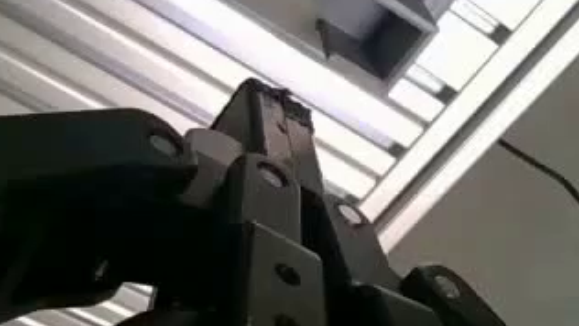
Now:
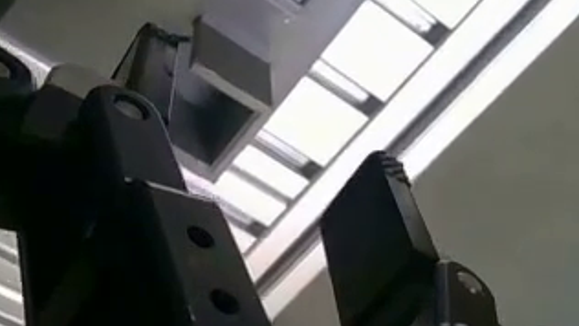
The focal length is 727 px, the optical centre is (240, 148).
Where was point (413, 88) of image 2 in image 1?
[536, 18]
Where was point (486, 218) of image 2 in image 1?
[531, 192]
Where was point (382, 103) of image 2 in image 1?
[510, 32]
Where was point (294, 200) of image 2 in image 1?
[430, 123]
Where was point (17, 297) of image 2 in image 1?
hidden
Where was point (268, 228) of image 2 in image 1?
[406, 149]
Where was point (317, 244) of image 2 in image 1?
[449, 162]
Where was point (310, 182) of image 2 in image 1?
[445, 105]
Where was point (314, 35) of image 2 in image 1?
out of view
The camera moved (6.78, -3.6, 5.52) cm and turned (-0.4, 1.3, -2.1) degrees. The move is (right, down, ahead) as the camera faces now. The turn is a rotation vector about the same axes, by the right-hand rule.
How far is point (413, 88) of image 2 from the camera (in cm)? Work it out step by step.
In image 1: (536, 18)
Lens distortion: small
Without the rotation = (536, 18) rotated by (0.4, -1.3, 2.1) degrees = (522, 25)
Disparity in x = 522 - 413 = 109 px
Pixels from centre = 522 - 240 = 282 px
Depth = (focal length × move right - pixels from centre × move ahead) / disparity = (727 × 6.78 - 282 × 5.52) / 109 = (4929.06 - 1556.64) / 109 = 3372.42 / 109 = 30.9 cm
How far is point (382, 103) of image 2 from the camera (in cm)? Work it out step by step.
In image 1: (510, 32)
Lens distortion: small
Without the rotation = (510, 32) rotated by (0.4, -1.3, 2.1) degrees = (496, 37)
Disparity in x = 496 - 382 = 114 px
Pixels from centre = 496 - 240 = 256 px
Depth = (focal length × move right - pixels from centre × move ahead) / disparity = (727 × 6.78 - 256 × 5.52) / 114 = (4929.06 - 1413.12) / 114 = 3515.94 / 114 = 30.8 cm
